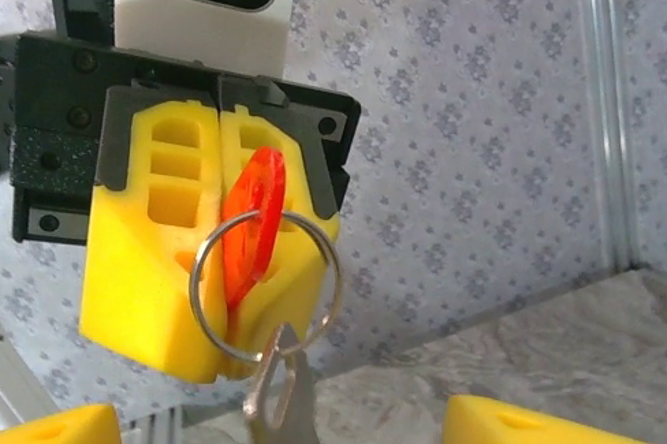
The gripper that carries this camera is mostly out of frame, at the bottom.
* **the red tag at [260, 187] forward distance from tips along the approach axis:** 0.008 m
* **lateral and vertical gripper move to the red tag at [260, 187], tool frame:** left by 0.003 m and up by 0.042 m
